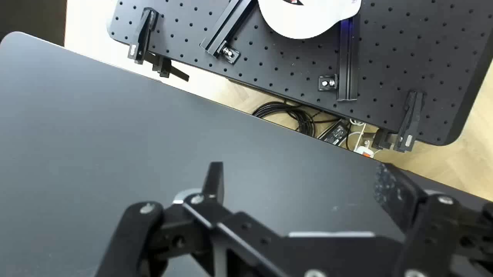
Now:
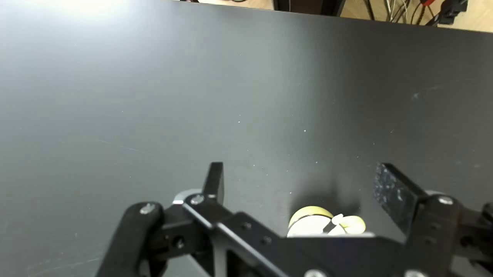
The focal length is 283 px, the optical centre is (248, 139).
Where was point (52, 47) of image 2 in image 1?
[44, 96]
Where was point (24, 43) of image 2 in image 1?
[19, 87]
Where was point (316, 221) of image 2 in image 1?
out of view
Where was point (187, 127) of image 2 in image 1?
[150, 190]
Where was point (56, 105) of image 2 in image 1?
[42, 147]
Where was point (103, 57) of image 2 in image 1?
[86, 115]
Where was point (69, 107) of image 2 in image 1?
[54, 151]
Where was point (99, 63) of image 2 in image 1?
[83, 120]
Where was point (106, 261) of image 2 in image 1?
on the gripper
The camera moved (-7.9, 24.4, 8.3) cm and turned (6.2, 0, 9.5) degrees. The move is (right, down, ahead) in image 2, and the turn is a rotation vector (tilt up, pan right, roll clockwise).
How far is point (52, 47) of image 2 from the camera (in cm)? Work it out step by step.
Match in image 1: (44, 96)
Lens distortion: small
Corrected for the turn = (44, 96) rotated by (-6.2, 0, -9.5) degrees = (43, 161)
Shift in y = 161 - 47 = 114 px
Pixels from centre = 161 - 139 = 22 px
Depth = (focal length * move down - pixels from centre * move ahead) / shift = (283 * 24.4 - 22 * 8.3) / 114 = (6905.2 - 182.6) / 114 = 6722.6 / 114 = 59.0 cm
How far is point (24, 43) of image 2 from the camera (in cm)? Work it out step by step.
Match in image 1: (19, 87)
Lens distortion: small
Corrected for the turn = (19, 87) rotated by (-6.2, 0, -9.5) degrees = (18, 156)
Shift in y = 156 - 43 = 113 px
Pixels from centre = 156 - 139 = 17 px
Depth = (focal length * move down - pixels from centre * move ahead) / shift = (283 * 24.4 - 17 * 8.3) / 113 = (6905.2 - 141.1) / 113 = 6764.1 / 113 = 59.9 cm
